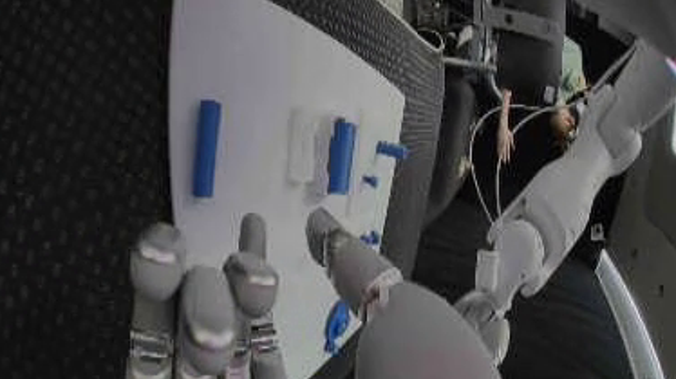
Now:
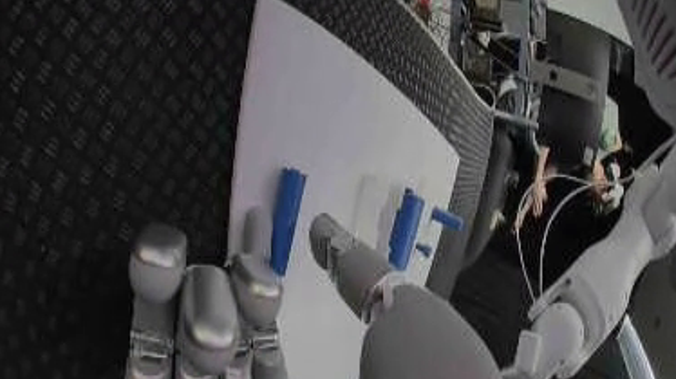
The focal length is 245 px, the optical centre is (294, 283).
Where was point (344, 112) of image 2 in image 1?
[268, 58]
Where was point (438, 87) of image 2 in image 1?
[373, 31]
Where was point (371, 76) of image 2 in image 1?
[294, 24]
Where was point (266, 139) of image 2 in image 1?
[195, 89]
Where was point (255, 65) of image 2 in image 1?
[180, 29]
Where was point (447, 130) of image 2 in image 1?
[387, 70]
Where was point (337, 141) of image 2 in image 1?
[264, 84]
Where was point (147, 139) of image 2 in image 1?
[94, 105]
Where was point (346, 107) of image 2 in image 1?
[270, 53]
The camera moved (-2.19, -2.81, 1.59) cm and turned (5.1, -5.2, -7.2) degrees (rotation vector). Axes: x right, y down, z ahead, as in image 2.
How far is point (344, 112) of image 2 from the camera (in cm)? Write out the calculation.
In image 1: (268, 58)
Lens distortion: too large to triangulate
Depth by eye ≈ 14.7 cm
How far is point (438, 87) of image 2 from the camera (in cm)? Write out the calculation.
In image 1: (373, 31)
Lens distortion: too large to triangulate
Depth by eye ≈ 22.5 cm
